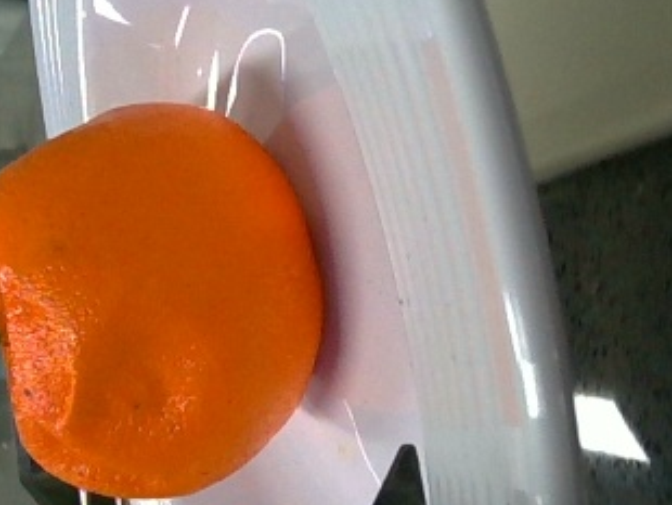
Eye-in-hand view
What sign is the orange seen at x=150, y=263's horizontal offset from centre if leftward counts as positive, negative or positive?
positive
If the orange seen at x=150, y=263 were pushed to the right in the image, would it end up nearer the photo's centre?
yes
